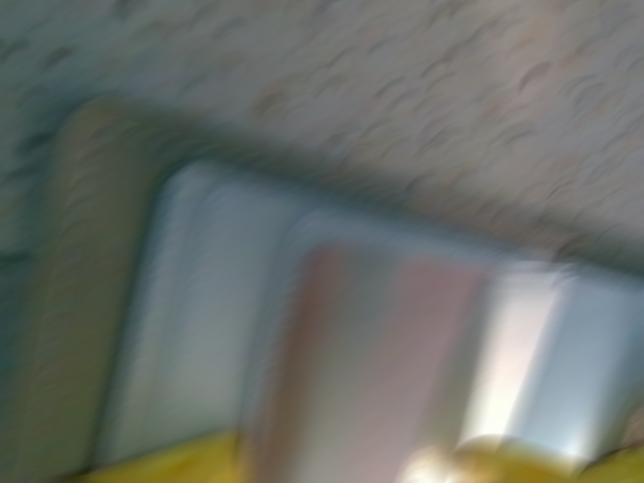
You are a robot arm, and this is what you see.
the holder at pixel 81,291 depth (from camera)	80 millimetres
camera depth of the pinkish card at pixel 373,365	106 millimetres
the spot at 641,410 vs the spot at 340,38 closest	the spot at 340,38
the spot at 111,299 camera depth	83 millimetres
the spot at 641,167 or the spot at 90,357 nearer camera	the spot at 90,357
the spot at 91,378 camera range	83 millimetres
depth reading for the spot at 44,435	82 millimetres
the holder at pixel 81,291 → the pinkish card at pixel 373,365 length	53 millimetres
